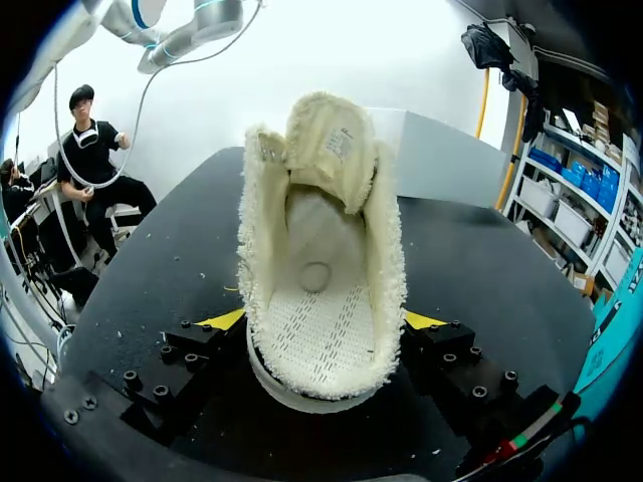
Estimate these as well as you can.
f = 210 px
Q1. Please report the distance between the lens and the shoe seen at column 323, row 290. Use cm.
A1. 12

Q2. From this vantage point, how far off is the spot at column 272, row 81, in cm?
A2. 110

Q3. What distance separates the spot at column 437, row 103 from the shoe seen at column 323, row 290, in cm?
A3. 182

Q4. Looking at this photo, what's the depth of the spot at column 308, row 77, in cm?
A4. 112

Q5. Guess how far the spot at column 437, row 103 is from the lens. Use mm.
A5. 1247

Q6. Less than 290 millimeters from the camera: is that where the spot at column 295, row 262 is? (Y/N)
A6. Y

